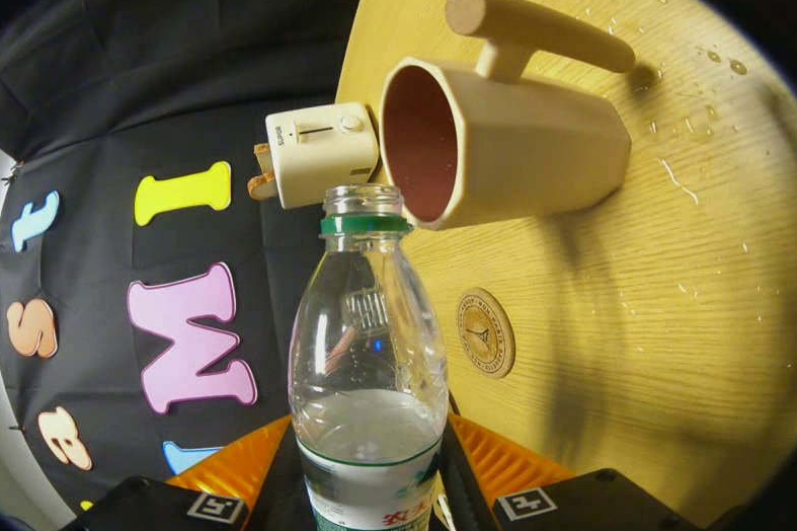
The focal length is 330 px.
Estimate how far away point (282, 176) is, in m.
0.427
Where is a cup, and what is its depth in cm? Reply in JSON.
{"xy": [497, 144], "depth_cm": 11.0}
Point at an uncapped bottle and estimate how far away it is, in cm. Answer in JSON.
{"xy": [368, 383], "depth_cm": 10.3}
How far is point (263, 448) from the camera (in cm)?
10.8
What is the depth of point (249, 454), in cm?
10.2
